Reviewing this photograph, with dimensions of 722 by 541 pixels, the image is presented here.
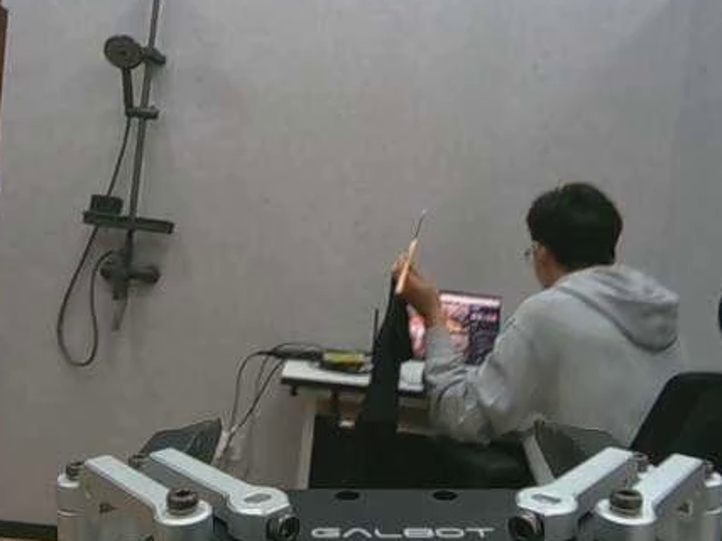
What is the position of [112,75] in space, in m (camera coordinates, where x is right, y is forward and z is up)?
(-0.833, 2.223, 0.655)

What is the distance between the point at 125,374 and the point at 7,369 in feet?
1.30

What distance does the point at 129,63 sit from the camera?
6.760 feet

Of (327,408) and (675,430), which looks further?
(327,408)

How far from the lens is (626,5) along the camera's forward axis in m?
2.32

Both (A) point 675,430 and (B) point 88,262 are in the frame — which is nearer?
(A) point 675,430

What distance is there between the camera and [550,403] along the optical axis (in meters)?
1.27

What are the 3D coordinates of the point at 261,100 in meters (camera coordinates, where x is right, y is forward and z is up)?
(-0.336, 2.253, 0.574)

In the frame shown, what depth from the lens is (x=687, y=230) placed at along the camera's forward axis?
2.20m

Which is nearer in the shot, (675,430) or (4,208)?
(675,430)

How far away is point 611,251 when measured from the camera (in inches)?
55.44

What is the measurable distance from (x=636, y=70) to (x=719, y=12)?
0.29 m

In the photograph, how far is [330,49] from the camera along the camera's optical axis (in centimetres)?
226.4

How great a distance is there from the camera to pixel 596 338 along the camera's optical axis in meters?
1.24

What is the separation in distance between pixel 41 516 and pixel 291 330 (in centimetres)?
106.4

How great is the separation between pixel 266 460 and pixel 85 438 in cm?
62.0

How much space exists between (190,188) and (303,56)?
0.59 meters

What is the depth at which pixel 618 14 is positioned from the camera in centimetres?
231.9

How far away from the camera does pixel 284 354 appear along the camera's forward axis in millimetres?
2008

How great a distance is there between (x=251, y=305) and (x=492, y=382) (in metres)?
1.15

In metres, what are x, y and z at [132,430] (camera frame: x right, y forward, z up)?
(-0.775, 2.240, -0.546)
